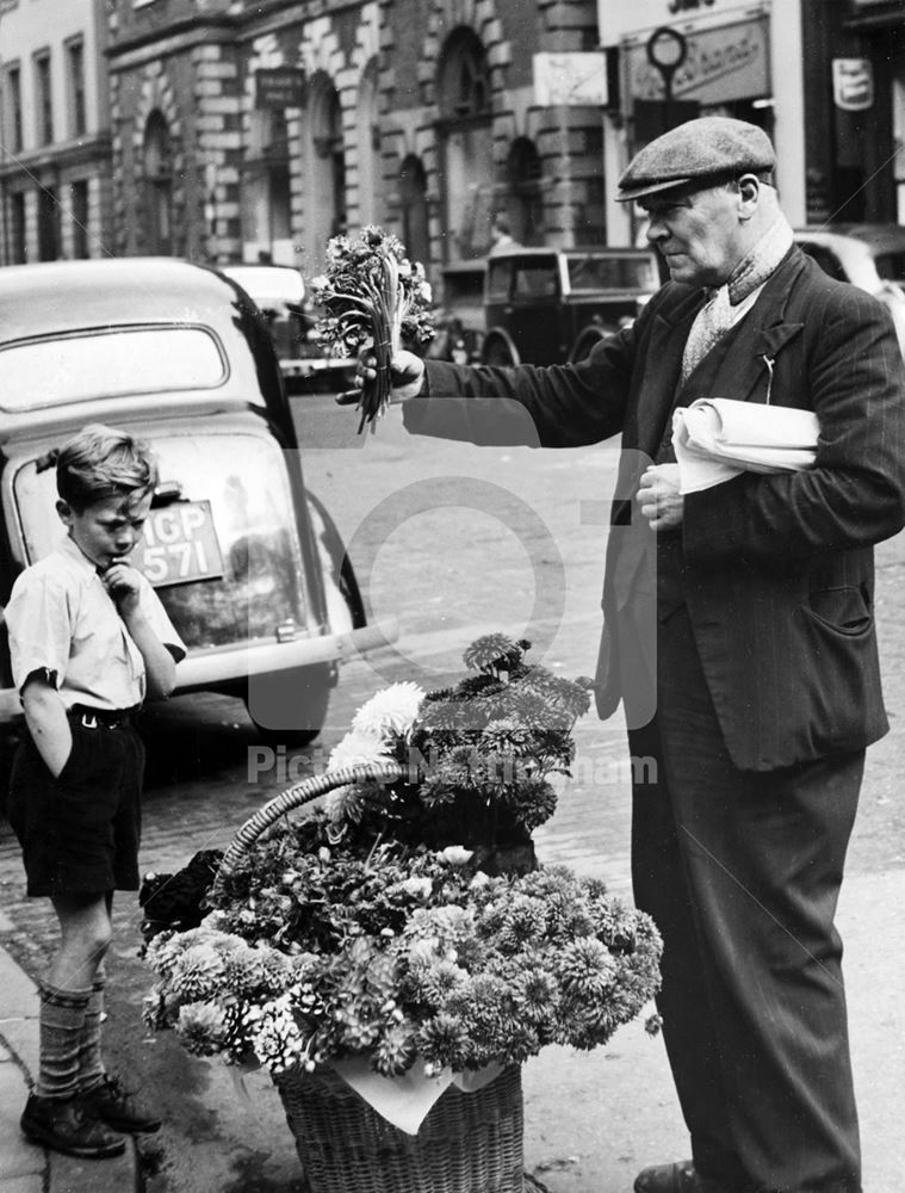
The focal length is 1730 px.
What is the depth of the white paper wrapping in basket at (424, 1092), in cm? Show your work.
Edge pixels: (333, 1069), (501, 1074)
Actual size ≈ 28.1 cm
Size in pixels = sqrt((501 - 333)^2 + (1074 - 1069)^2) = 168 px
Depth = focal length * actual size / size in pixels = 1730 * 28.1 / 168 = 289.4 cm
